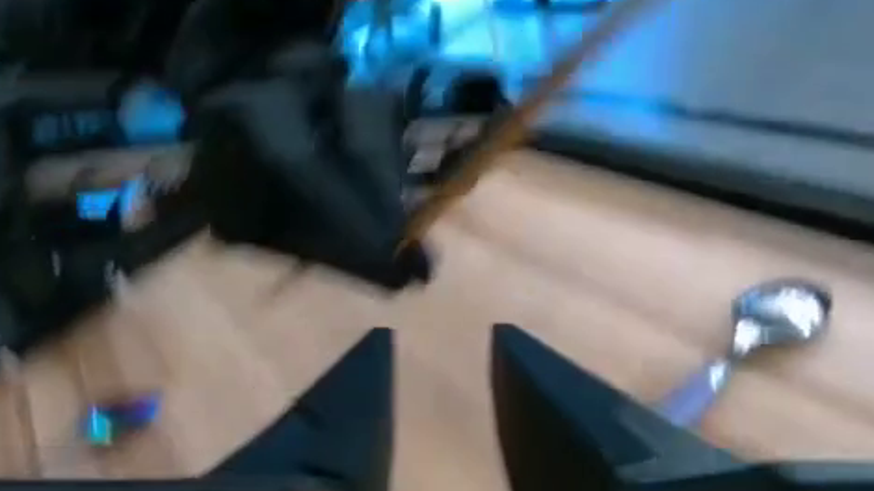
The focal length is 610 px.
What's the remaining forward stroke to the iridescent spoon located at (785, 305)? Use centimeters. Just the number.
15.8
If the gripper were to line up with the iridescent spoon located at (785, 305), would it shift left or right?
right
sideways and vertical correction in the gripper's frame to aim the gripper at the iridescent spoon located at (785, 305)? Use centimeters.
17.7 right, 6.8 down
